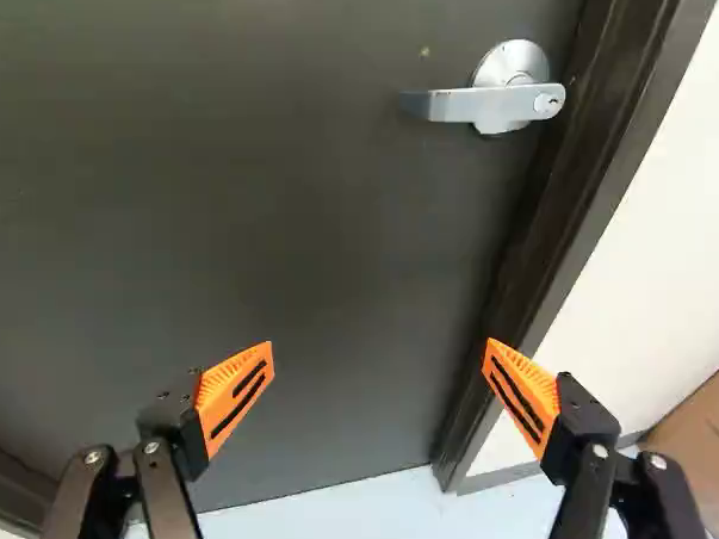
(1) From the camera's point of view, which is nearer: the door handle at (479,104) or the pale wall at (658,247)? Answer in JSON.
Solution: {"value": "door handle"}
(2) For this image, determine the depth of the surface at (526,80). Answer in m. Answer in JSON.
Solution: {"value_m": 0.276}
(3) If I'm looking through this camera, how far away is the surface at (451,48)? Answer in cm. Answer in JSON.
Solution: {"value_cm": 27.2}
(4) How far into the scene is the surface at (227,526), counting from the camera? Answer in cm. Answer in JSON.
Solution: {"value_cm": 77.8}
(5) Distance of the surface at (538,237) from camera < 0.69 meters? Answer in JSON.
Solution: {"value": true}
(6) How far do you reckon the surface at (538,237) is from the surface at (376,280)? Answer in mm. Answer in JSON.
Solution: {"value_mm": 220}
